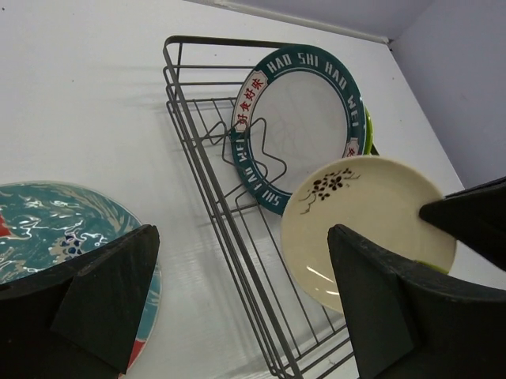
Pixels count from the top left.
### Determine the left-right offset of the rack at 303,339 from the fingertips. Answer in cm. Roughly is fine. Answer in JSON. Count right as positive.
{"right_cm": 6}

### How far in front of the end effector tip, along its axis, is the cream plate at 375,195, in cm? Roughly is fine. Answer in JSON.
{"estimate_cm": 9}

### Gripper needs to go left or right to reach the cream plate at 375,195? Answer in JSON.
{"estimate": "right"}

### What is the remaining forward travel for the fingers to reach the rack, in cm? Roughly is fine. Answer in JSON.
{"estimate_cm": 2}

